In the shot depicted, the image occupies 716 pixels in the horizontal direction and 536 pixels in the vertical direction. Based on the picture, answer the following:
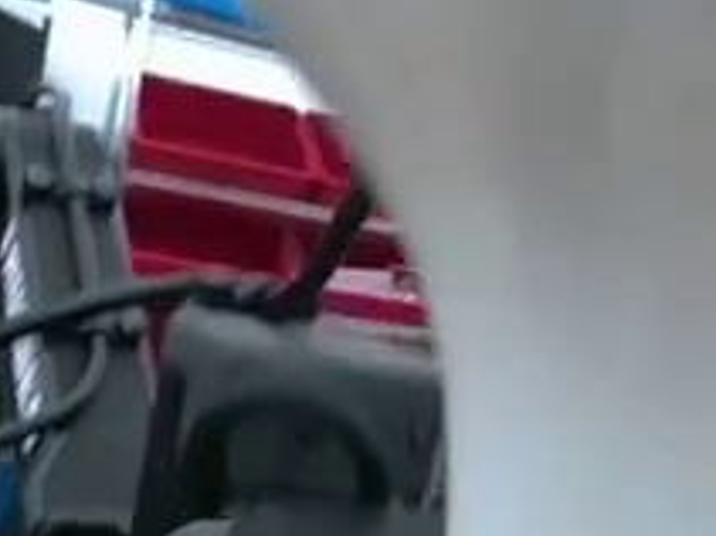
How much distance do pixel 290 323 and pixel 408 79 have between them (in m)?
0.180

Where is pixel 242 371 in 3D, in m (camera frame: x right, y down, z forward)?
(-0.024, 0.022, 0.226)

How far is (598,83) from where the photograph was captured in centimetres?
7.6

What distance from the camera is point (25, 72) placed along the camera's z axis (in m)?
3.789

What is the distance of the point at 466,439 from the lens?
9.6 centimetres

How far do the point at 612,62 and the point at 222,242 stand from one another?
341.2 centimetres

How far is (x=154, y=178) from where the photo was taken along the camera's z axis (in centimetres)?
337.8

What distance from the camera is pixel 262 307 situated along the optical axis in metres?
0.271

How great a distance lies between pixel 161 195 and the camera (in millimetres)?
3392

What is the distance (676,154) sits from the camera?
0.077 metres

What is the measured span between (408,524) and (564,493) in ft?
0.390

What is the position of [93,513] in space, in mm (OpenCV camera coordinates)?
(-68, 63, 279)

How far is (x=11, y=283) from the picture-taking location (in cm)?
37.8

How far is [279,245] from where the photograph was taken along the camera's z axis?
3.511 m

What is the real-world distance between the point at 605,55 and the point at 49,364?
0.943 feet

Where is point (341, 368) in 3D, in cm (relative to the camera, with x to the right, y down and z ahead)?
(-0.3, 2.1, 22.7)
